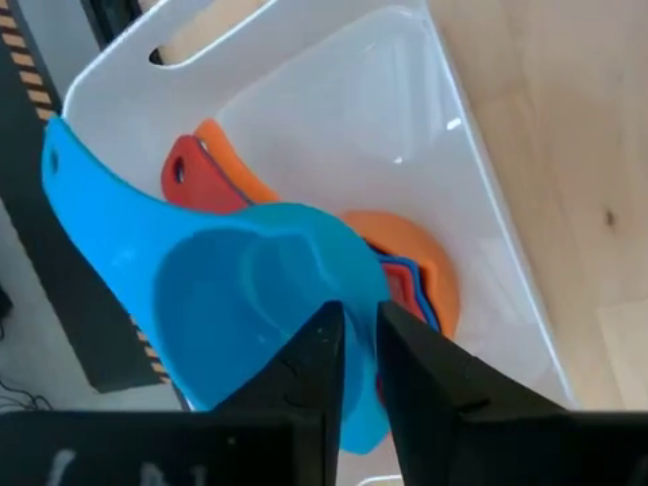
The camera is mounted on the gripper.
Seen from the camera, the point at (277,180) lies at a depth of 21.8cm.
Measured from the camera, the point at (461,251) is 18.9cm away.
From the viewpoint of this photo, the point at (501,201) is 17.6cm away.
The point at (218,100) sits 21.6cm from the camera.
